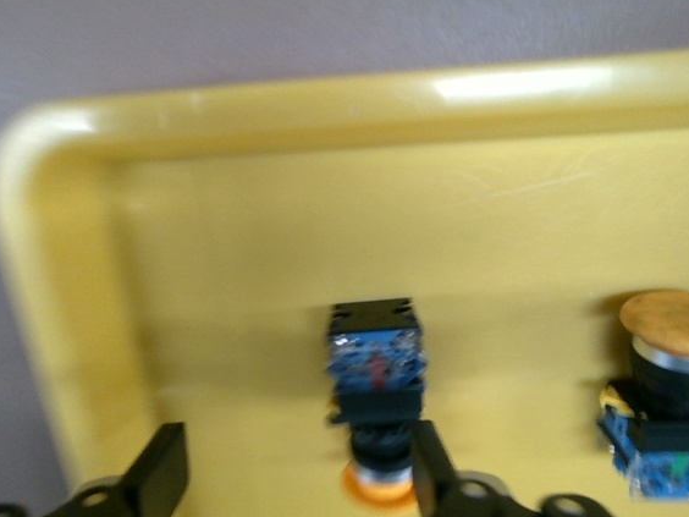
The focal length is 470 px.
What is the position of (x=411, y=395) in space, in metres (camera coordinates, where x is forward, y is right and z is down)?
(0.181, 0.025, 0.052)

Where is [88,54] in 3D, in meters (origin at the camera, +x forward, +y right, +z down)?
(0.178, -0.098, -0.078)

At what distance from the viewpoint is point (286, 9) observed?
16.9 centimetres

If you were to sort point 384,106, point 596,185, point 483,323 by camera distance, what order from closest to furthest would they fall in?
1. point 384,106
2. point 596,185
3. point 483,323

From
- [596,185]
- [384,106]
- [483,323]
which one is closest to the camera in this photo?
[384,106]

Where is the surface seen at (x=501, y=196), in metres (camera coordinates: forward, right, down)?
(0.187, 0.061, -0.024)

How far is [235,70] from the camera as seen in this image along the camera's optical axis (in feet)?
0.58

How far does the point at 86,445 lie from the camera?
20.3 cm

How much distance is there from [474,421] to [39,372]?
0.694 ft

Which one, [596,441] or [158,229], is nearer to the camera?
[158,229]

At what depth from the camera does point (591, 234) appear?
191 mm

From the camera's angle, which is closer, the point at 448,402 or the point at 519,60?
the point at 519,60

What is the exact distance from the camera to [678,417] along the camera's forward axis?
18.2 cm

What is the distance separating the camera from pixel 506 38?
169 mm

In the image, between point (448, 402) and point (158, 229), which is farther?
point (448, 402)

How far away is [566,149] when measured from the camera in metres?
0.18

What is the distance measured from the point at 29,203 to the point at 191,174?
0.06 m

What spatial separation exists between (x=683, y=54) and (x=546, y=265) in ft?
0.28

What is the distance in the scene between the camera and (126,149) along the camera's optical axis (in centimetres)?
17.1

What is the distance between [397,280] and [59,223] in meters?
0.14

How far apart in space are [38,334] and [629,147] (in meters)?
0.24

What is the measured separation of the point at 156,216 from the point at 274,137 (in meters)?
0.07

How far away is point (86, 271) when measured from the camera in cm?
19.2
